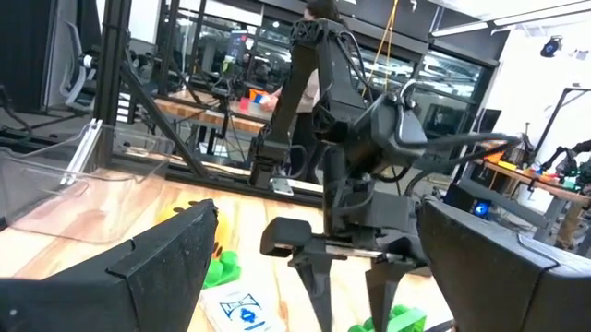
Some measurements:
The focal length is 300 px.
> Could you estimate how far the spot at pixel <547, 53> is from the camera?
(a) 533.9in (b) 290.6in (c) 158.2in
(c)
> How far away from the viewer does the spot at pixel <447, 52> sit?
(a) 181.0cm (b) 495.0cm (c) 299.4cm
(b)
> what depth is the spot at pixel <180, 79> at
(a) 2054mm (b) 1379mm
(a)
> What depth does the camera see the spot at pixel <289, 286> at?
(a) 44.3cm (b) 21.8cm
(a)
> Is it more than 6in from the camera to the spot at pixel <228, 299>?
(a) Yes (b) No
(a)
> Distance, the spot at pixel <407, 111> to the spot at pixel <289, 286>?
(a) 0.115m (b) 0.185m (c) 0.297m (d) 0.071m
(c)
